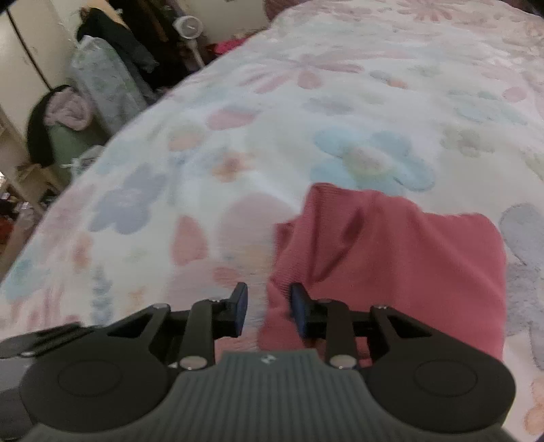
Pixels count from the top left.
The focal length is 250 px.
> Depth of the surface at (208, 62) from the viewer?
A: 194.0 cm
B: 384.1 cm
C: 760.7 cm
A
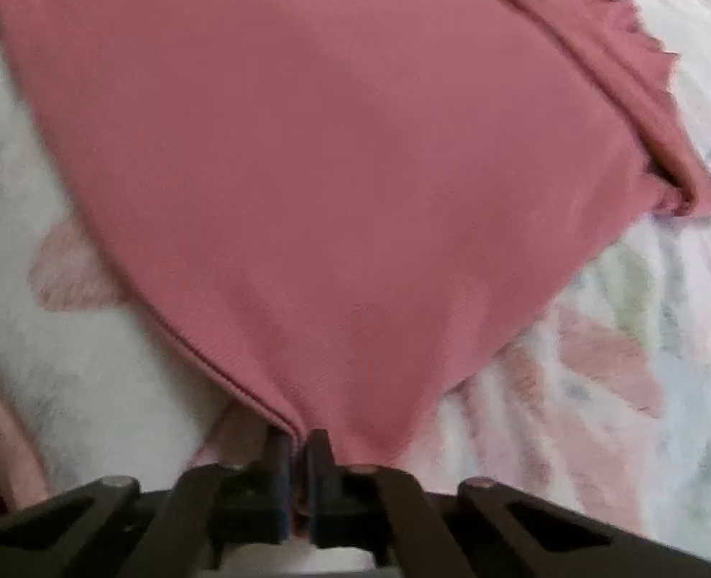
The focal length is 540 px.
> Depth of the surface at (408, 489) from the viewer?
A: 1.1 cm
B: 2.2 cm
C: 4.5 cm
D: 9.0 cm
D
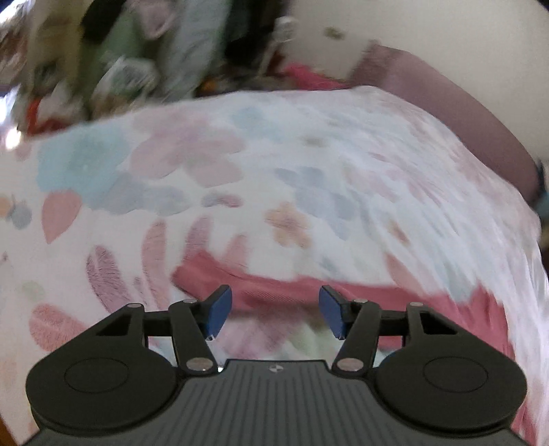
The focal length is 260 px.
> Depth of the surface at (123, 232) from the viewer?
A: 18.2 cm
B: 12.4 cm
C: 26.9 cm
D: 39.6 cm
C
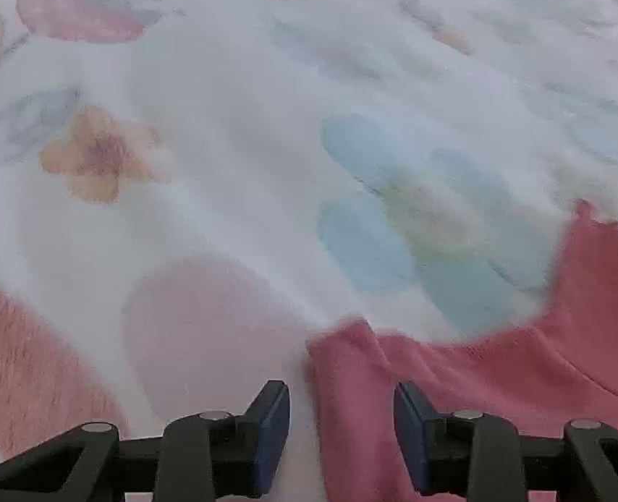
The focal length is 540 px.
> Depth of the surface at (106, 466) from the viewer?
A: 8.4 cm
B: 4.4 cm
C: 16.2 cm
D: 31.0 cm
A
